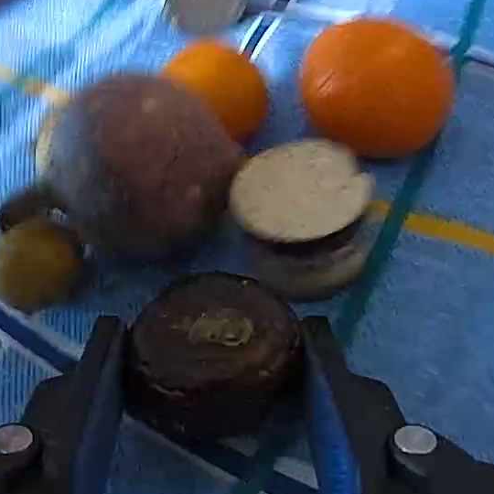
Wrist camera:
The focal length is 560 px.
If this photo were flipped horizontally, left to right, would the large brown fruit at pixel x=145, y=158 be on the right or left side of the small yellow-green fruit at pixel x=33, y=259?
Left
When the small yellow-green fruit at pixel x=33, y=259 is spotted before the dark brown round fruit at pixel x=212, y=363 during a straight side-to-side glance across the photo, toward which side, left or right, is the glance moving?
Right
If someone blew on the large brown fruit at pixel x=145, y=158 from the side facing away from the middle of the photo, which way would it drift in the image, left or right?
Right
